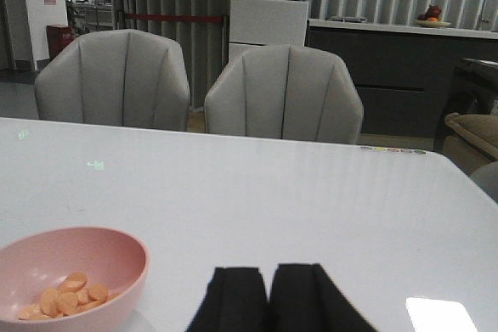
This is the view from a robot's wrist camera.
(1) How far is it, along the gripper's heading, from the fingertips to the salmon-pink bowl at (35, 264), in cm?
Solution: 22.6 centimeters in the pointing direction.
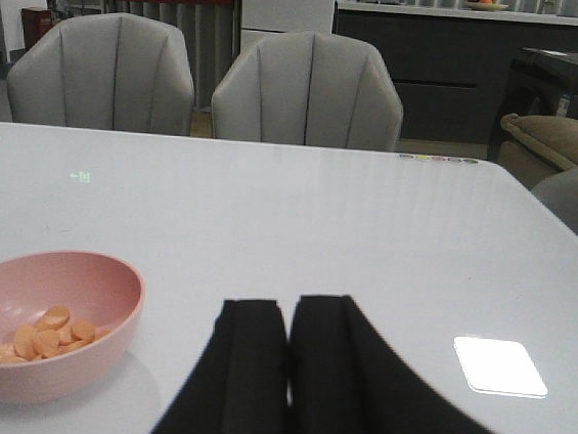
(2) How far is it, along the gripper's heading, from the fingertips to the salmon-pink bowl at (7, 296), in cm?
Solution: 22.5 centimeters in the pointing direction.
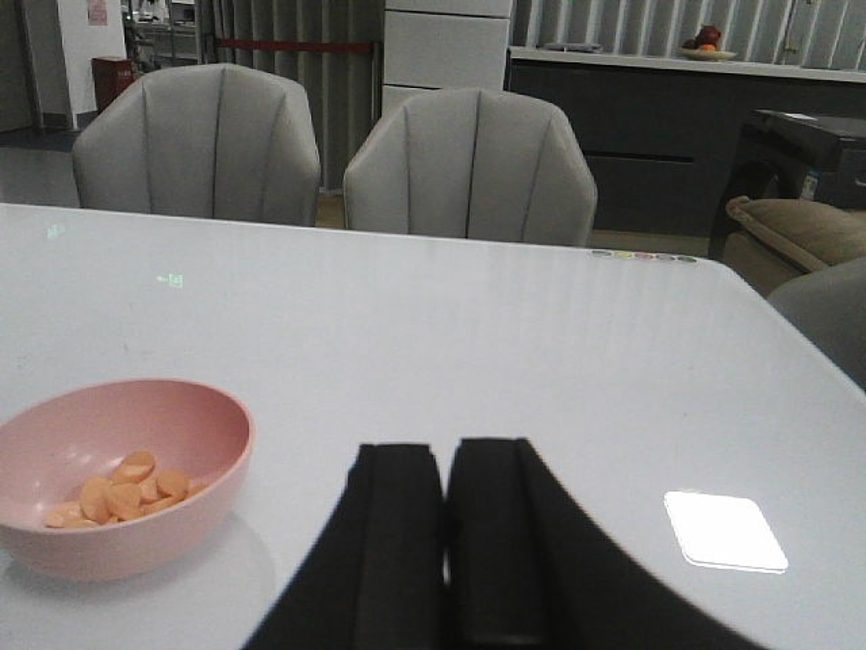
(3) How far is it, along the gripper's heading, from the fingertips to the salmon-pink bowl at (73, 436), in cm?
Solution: 22.5 centimeters in the pointing direction.
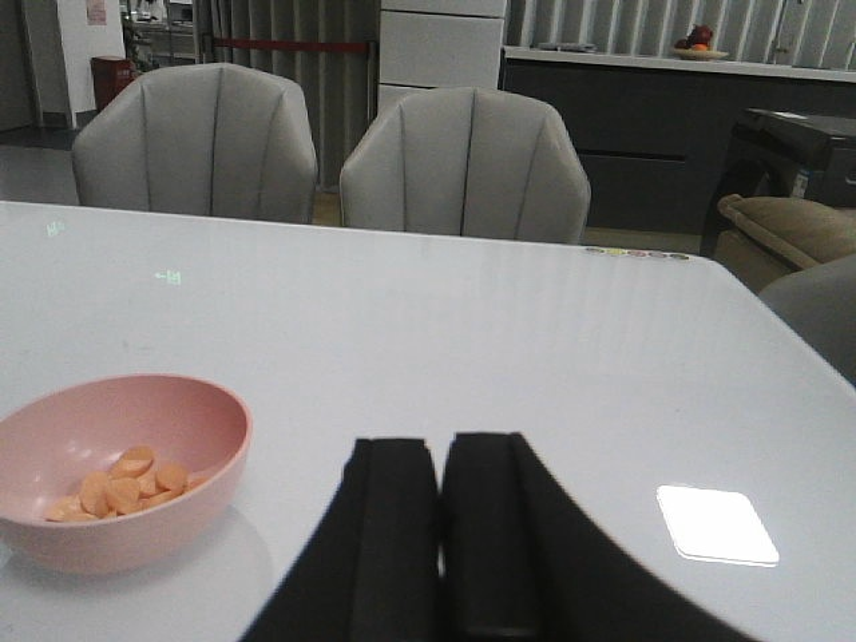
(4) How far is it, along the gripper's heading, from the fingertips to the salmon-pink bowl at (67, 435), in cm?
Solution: 22.2 centimeters in the pointing direction.
